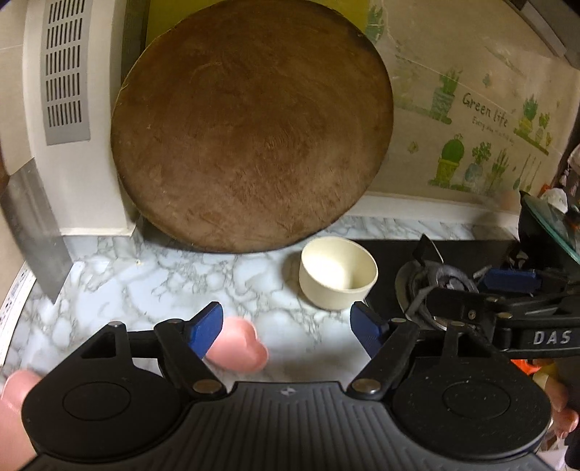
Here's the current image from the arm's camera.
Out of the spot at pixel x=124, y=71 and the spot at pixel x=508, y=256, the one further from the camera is the spot at pixel x=508, y=256.
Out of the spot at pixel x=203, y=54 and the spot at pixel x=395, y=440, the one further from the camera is the spot at pixel x=203, y=54.
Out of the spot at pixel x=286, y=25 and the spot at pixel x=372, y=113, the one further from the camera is the spot at pixel x=372, y=113.
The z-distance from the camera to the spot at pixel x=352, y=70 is 0.276m.
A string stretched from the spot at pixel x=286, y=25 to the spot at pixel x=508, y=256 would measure 0.740m.
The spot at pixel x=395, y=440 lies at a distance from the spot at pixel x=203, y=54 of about 0.316m.
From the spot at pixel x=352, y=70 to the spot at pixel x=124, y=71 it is 0.285m.
